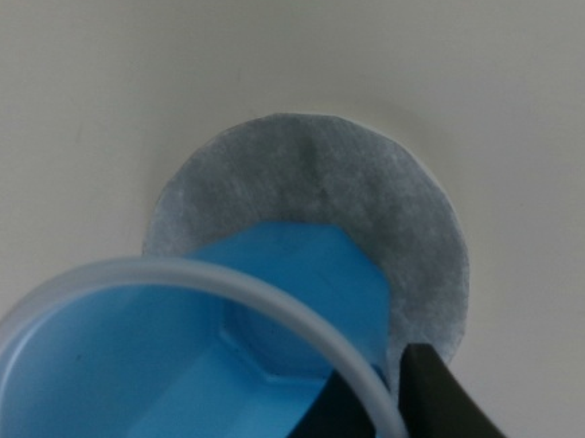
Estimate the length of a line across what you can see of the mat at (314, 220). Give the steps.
Physical span ≈ 8.1 cm
Endpoints: (188, 159), (468, 295)
Span in the image = √((468 - 188)² + (295 - 159)²) = 311 px
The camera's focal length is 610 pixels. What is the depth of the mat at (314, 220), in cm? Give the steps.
Distance from the camera = focal length × physical span / span in the image = 610 × 8.1 / 311 = 15.9 cm
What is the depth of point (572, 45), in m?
0.14
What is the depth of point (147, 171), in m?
0.17
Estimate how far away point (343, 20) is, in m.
0.15
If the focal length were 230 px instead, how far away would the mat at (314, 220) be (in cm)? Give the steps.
Distance from the camera = focal length × physical span / span in the image = 230 × 8.1 / 311 = 6.0 cm
